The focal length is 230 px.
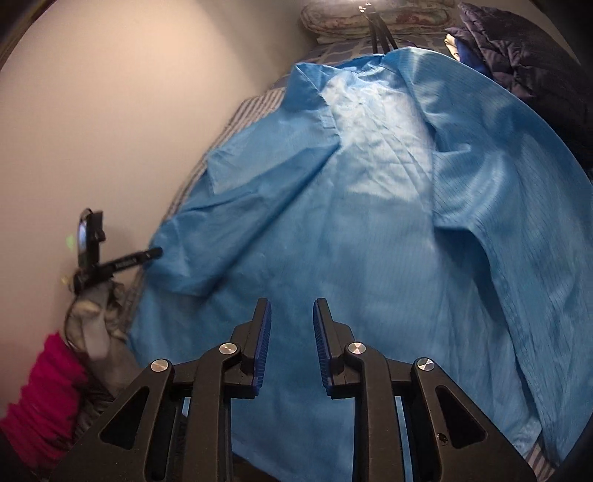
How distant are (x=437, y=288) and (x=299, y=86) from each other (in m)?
0.447

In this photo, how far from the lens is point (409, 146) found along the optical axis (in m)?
0.267

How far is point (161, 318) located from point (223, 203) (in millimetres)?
216

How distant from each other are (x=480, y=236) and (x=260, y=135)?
1.373ft

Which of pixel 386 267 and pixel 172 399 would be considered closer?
pixel 172 399

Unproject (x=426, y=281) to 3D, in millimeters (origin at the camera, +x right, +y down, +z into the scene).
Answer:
(124, 32, 188)

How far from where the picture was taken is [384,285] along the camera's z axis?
0.205 meters

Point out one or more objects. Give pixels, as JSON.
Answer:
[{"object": "folded quilt", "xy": [344, 14]}, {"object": "tripod", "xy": [381, 33]}, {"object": "dark padded jacket", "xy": [526, 55]}]

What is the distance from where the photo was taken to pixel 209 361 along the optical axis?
6.7cm

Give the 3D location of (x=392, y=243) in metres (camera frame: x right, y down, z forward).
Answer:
(0.101, -0.004, 0.221)

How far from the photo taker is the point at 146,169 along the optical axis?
425 millimetres

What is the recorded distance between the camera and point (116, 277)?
1.314ft

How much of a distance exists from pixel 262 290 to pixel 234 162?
26.5 centimetres

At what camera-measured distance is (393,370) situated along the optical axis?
0.224 feet

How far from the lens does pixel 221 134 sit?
1.801 ft

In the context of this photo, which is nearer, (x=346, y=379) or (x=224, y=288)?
(x=346, y=379)

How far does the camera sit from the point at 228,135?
52.1 cm

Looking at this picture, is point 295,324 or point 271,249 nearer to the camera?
point 295,324
